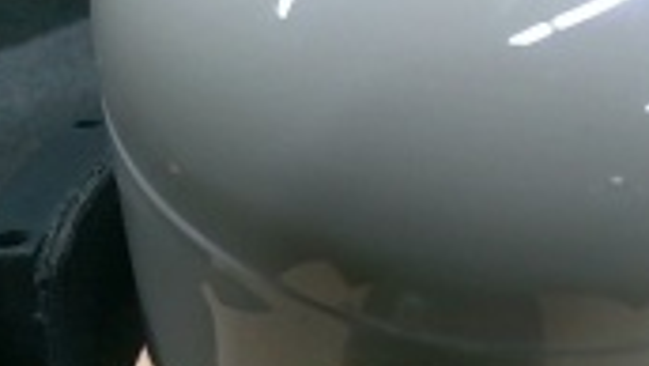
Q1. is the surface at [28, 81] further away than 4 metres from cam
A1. no

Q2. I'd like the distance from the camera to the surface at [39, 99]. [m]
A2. 1.59 metres

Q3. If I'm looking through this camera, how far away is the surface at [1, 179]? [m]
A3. 1.43 metres

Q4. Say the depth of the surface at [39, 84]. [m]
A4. 1.63 metres

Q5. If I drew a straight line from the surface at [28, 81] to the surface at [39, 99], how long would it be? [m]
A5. 0.08 metres

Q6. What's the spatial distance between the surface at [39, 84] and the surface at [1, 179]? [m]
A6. 0.27 metres

